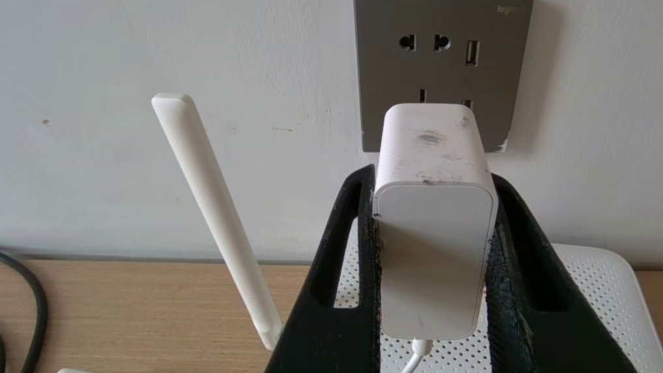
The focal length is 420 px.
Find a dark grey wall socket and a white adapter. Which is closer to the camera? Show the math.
Dark grey wall socket: pixel (443, 39), depth ≈ 20.5 cm
White adapter: pixel (432, 220), depth ≈ 10.3 cm
Compare the depths: 10.3 < 20.5
Answer: white adapter
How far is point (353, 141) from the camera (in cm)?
25.2
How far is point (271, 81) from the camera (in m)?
0.231
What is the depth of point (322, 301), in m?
0.081
